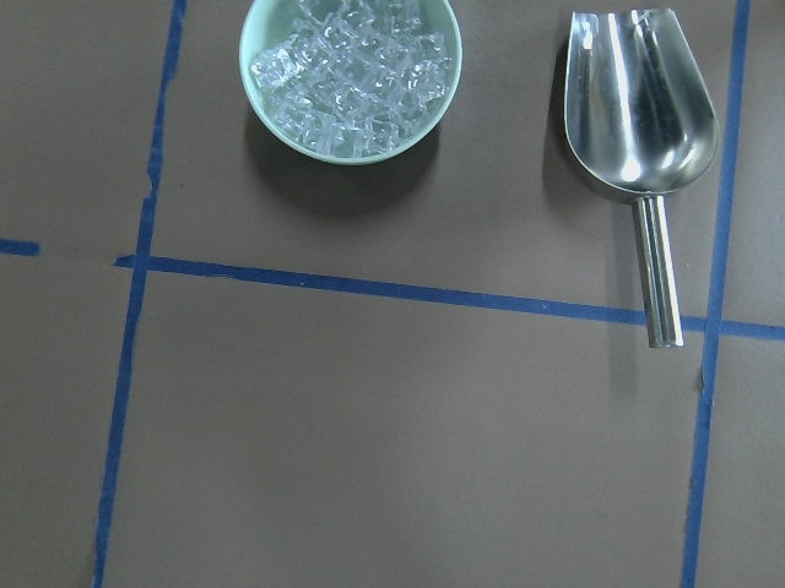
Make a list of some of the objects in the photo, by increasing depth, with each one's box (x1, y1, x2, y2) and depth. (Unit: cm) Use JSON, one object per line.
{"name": "light green bowl", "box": [239, 0, 462, 165], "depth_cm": 35.9}
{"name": "metal scoop", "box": [564, 10, 719, 348], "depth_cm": 37.8}

